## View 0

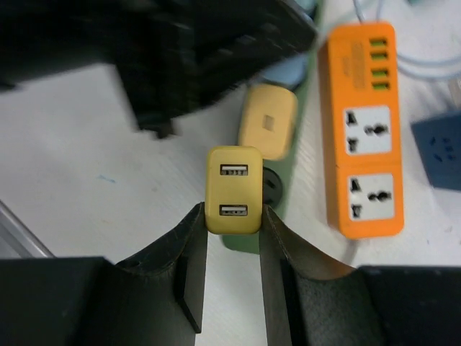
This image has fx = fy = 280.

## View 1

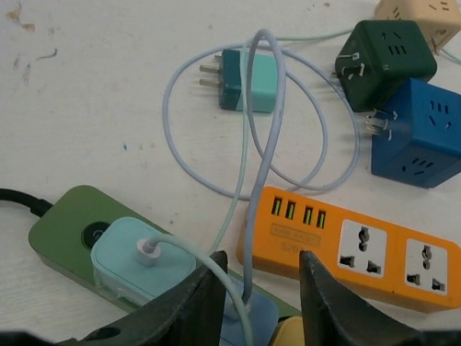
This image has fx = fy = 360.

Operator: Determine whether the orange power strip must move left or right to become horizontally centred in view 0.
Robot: Left.
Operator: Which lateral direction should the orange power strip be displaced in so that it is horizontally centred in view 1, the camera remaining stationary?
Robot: Left.
